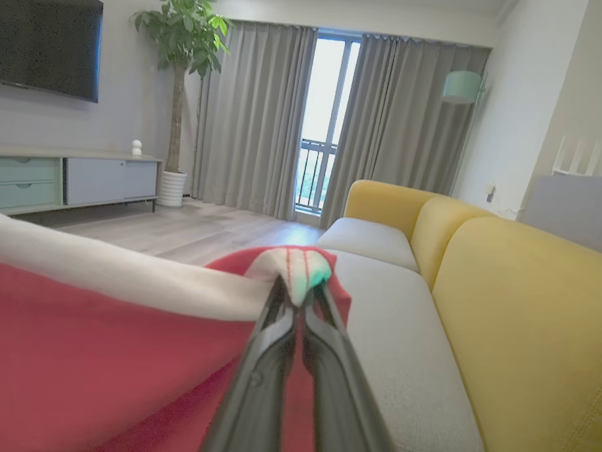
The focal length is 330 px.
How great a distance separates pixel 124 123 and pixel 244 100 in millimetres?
1399

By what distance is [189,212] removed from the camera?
3358 millimetres

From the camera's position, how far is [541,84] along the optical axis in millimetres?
1719

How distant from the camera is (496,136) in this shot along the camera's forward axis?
226.8 cm

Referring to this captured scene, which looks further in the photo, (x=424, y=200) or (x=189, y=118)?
(x=189, y=118)

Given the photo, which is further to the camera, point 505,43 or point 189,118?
point 189,118

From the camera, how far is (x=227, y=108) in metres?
3.907

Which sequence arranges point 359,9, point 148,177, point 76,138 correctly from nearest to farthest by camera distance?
point 76,138 → point 148,177 → point 359,9

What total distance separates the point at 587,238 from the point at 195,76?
150.95 inches

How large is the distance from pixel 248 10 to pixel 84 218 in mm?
2762

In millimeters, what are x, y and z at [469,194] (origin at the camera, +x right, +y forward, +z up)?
(1327, 2600, 247)

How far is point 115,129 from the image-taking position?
284.3 centimetres

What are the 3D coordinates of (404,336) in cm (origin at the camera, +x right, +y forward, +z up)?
(27.4, 83.9, -29.1)

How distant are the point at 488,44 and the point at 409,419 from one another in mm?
3614

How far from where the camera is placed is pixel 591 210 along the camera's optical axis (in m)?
1.022

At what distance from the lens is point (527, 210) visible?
4.917ft

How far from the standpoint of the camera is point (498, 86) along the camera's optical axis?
2.587 m
